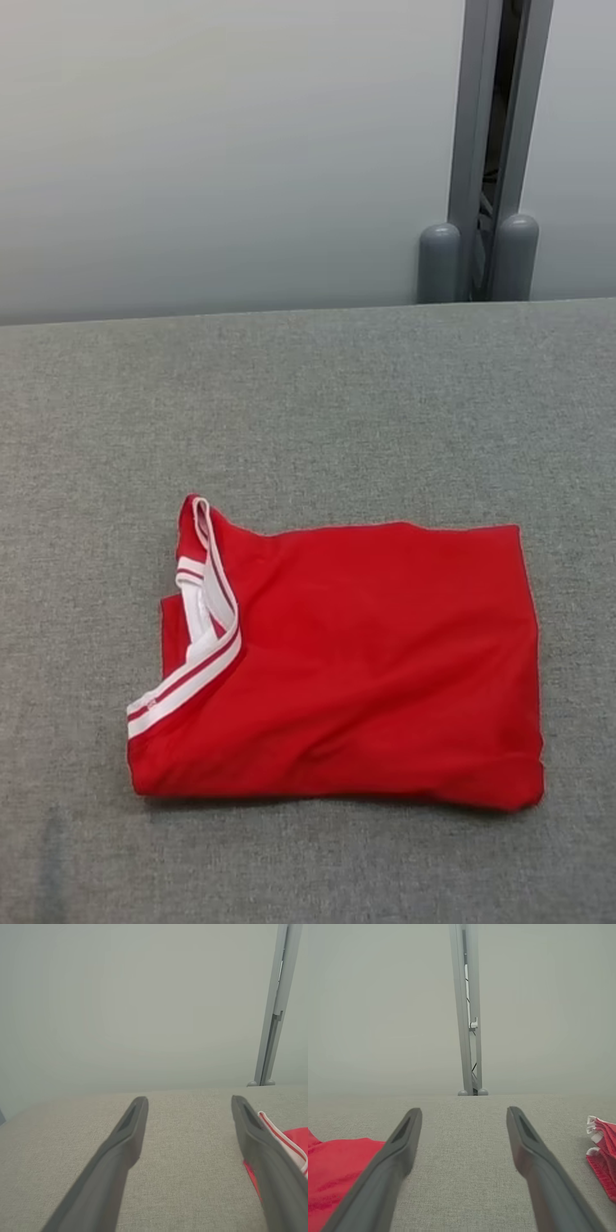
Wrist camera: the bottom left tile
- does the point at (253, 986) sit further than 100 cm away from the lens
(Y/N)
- N
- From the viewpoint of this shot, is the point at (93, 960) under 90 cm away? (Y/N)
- Y
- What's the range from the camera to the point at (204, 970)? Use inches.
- 24.4 in
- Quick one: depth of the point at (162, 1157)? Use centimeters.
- 29.3 cm
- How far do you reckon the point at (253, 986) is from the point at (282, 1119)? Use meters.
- 0.479 m
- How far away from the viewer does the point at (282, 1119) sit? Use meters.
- 0.333 m
